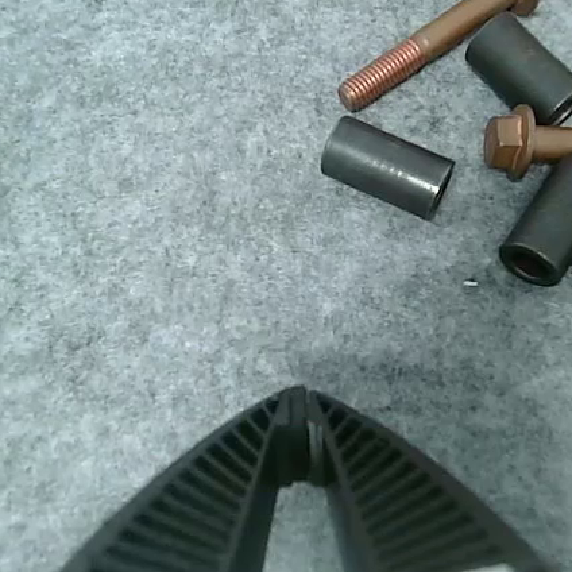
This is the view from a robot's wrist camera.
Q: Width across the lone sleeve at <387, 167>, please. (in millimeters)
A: Around 17 millimeters, I'd say.
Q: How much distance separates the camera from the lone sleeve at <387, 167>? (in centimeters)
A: The lone sleeve at <387, 167> sits about 16.4 centimeters away.
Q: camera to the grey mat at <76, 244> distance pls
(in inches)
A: That's 6.9 inches.
